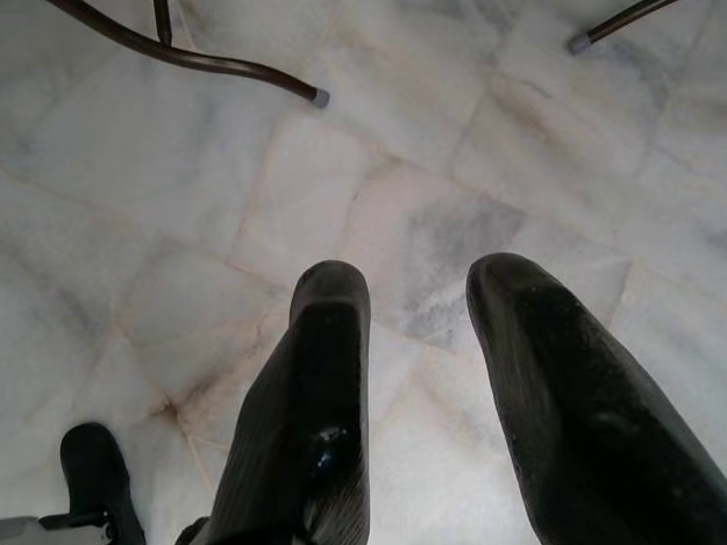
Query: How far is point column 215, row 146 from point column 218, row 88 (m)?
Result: Roughly 0.096 metres.
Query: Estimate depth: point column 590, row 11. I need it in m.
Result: Roughly 0.806 metres.
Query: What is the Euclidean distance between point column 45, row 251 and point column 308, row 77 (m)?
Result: Roughly 0.470 metres.
